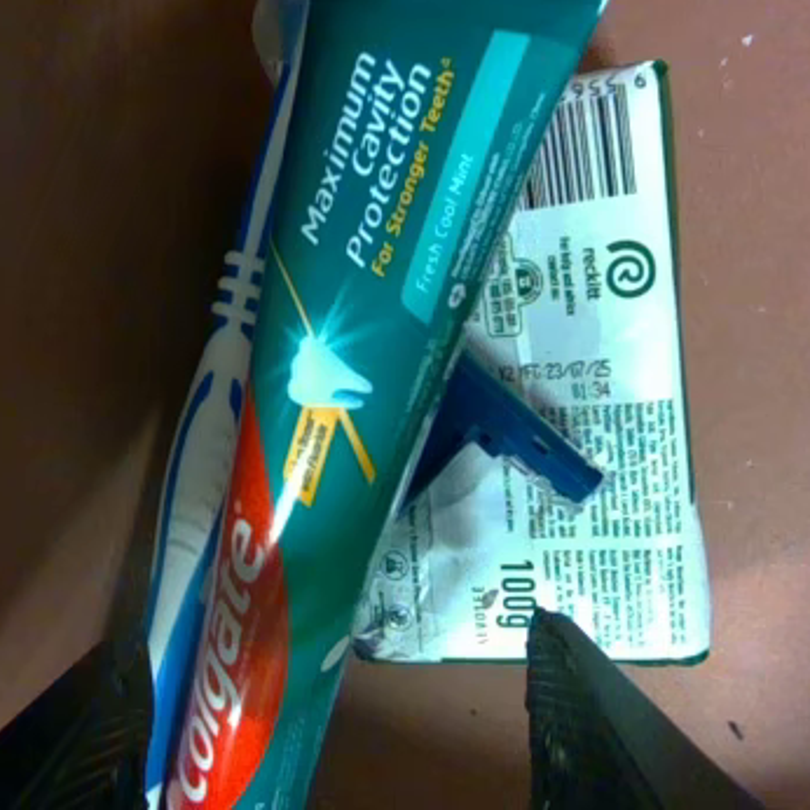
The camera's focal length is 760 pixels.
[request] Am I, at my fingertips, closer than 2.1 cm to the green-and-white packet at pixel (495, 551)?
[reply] no
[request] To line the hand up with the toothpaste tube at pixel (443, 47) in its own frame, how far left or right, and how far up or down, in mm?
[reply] 14 mm right; 70 mm up
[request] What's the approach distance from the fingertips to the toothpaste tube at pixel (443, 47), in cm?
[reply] approx. 1.1 cm
